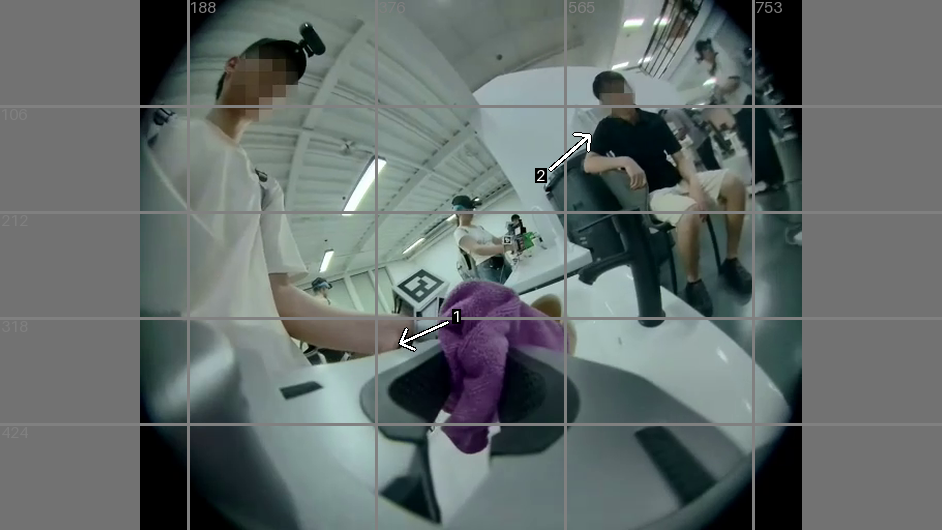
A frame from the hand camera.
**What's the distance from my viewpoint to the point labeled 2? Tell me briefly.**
Approximately 1.33 m.

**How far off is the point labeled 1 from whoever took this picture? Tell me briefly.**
It's about 0.18 m away.

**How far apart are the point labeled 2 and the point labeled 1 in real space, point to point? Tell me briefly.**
Estimated: 2.54 m.

